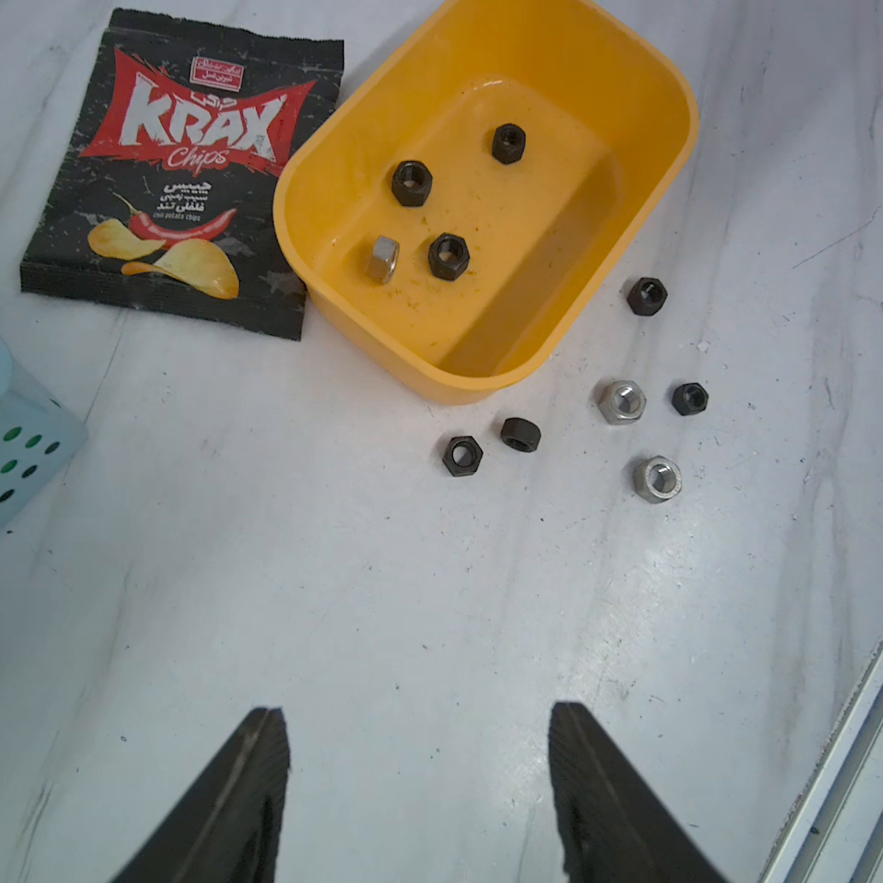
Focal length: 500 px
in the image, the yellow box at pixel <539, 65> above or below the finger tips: Above.
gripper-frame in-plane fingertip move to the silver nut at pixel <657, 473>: 15.9 cm to the right; 6.6 cm down.
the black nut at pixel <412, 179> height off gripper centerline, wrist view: 8.5 cm up.
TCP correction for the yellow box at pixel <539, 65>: 9.4 cm to the right; 14.8 cm up.
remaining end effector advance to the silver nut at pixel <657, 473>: 20.2 cm.
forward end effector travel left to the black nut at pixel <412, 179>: 29.9 cm.
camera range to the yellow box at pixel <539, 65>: 33.0 cm.
